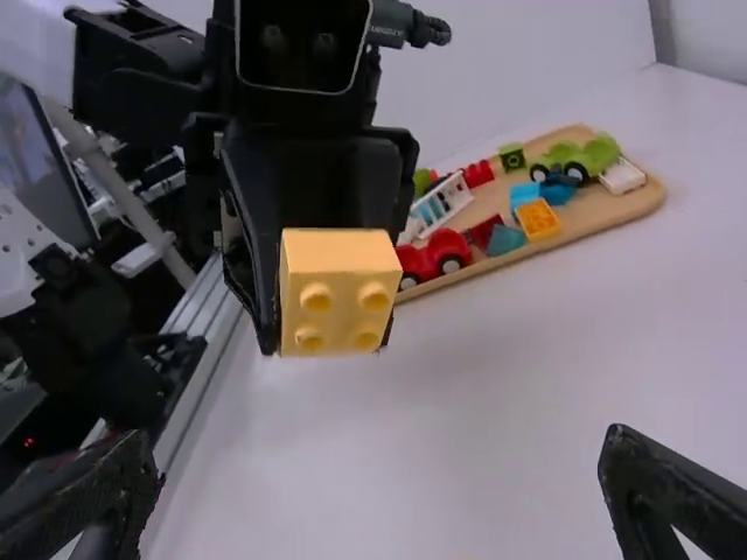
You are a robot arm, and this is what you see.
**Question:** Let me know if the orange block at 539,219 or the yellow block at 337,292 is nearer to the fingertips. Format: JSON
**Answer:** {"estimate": "yellow block"}

